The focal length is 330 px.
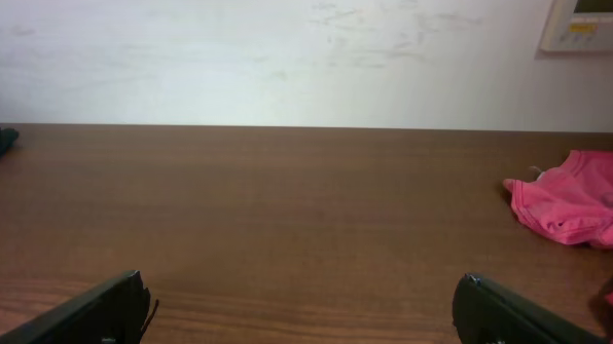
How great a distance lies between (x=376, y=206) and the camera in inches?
16.13

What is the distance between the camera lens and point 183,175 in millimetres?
478

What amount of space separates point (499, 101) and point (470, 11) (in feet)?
0.534

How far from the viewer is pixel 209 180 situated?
46.6cm

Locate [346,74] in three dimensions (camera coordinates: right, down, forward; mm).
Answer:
(68, -168, 574)

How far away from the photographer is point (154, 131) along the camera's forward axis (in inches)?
23.99

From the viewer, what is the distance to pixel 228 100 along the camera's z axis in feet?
2.001

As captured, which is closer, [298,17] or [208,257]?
[208,257]

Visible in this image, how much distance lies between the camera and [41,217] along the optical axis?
0.394 metres

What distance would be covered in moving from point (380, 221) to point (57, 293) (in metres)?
0.329

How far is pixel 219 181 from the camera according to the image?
46.3cm

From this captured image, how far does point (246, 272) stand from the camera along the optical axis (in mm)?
321

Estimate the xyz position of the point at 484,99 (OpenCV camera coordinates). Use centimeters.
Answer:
(30.9, -12.7, 58.0)

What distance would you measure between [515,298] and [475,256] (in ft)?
0.973

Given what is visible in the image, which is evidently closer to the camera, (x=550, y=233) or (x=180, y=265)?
(x=180, y=265)

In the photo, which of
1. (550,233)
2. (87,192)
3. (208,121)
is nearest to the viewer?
(550,233)

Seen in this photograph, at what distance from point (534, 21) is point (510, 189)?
0.940 feet

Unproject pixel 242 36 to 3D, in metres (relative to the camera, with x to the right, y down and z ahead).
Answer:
(-0.108, -0.228, 0.554)

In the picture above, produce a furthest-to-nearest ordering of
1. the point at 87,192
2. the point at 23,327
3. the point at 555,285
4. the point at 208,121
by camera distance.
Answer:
the point at 208,121 → the point at 87,192 → the point at 555,285 → the point at 23,327

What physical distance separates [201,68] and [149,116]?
0.148m

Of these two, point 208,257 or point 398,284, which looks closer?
point 398,284

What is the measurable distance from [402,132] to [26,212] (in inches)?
22.28

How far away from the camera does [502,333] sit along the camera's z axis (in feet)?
0.249
